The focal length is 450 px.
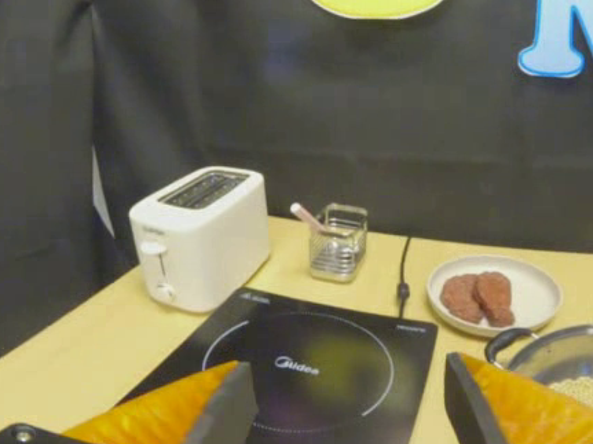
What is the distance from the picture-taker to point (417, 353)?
0.489m

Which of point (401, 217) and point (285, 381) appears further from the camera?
point (401, 217)

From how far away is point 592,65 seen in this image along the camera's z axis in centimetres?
60.5

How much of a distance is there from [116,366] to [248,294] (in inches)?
8.66

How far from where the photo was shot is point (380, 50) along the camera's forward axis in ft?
2.428

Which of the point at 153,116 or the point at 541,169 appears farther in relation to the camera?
the point at 153,116

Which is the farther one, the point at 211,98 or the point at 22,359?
the point at 211,98

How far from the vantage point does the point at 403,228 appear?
2.931 ft

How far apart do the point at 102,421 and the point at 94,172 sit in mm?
1171

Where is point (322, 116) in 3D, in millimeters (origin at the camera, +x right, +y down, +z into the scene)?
(50, -236, 842)

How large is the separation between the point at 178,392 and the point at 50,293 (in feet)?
3.208

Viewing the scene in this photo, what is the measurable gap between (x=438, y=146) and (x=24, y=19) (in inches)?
37.35

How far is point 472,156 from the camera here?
0.770 meters

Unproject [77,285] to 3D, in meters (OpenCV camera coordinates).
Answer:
(-0.549, 0.199, 1.004)

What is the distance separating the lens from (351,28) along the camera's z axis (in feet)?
2.429

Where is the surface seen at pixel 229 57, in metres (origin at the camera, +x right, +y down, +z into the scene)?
(-0.151, -0.387, 0.858)

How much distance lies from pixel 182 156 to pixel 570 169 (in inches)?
33.42

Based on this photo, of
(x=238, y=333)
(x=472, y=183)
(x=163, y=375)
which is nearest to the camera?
(x=163, y=375)

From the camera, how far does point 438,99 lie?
2.444 feet

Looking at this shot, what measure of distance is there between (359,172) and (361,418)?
58.5 cm

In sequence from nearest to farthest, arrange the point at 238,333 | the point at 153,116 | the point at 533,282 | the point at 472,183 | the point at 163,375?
the point at 163,375 → the point at 238,333 → the point at 533,282 → the point at 472,183 → the point at 153,116

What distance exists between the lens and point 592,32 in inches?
22.63

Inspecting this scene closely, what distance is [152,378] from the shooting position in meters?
0.442
